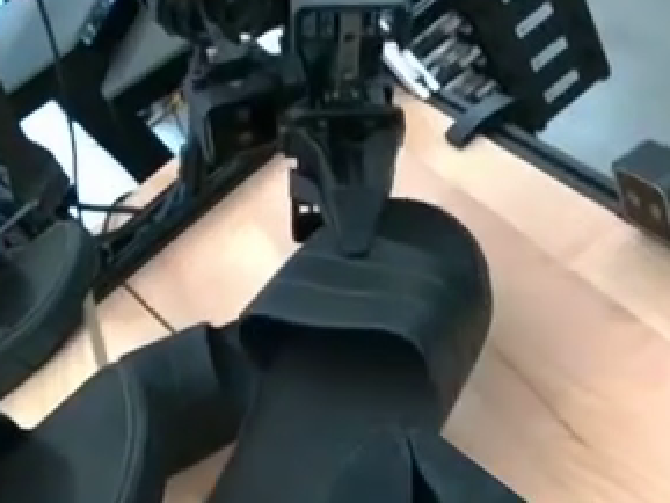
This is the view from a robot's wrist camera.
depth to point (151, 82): 100.9 cm
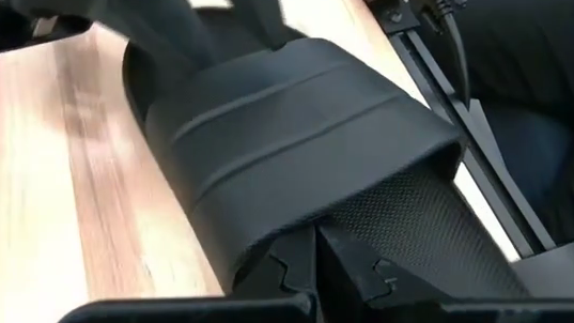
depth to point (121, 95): 18.2 cm
